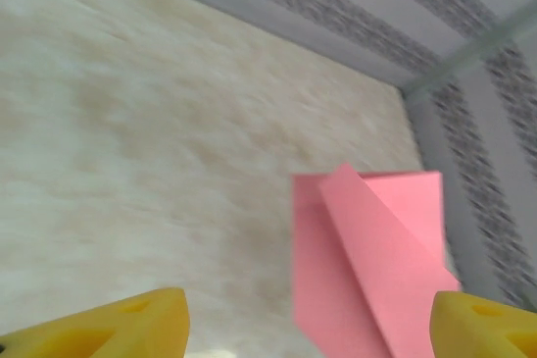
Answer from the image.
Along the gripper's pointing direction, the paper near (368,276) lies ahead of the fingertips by 3.7 inches.
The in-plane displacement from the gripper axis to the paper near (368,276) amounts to 1.3 inches right and 2.9 inches down.
